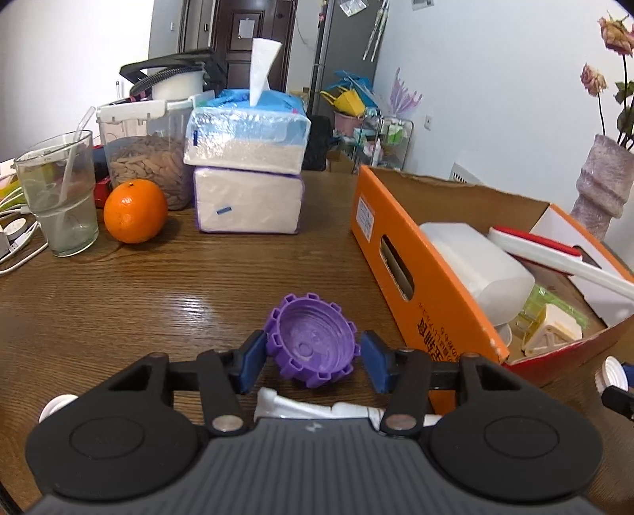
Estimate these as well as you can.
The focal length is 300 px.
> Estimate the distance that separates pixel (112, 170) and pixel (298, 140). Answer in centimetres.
21.3 centimetres
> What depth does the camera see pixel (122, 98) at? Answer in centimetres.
177.5 centimetres
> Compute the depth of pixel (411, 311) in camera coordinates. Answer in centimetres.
18.7 centimetres
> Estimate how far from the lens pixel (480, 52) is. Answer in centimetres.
102.4 centimetres
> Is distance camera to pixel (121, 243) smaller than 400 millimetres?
yep
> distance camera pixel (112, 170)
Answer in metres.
0.260 metres
